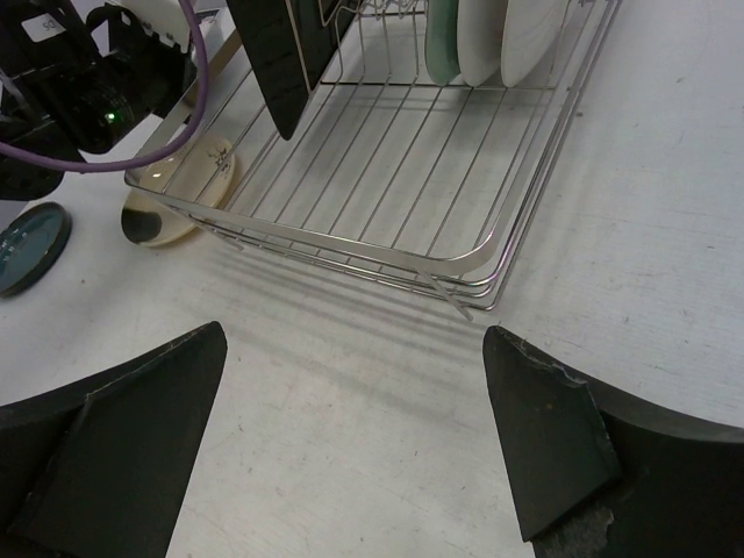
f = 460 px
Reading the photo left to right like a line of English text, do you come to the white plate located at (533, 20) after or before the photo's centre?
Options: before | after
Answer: after
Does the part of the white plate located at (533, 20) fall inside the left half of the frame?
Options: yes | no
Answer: no
